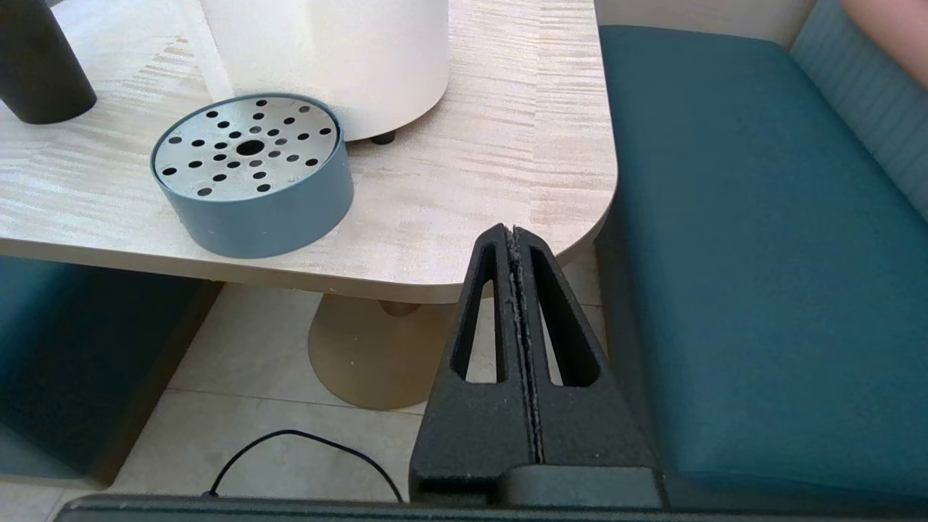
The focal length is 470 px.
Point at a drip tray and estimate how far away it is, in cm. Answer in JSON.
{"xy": [250, 178], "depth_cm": 28.4}
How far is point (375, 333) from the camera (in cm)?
105.7
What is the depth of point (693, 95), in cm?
99.0
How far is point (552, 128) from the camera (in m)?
0.398
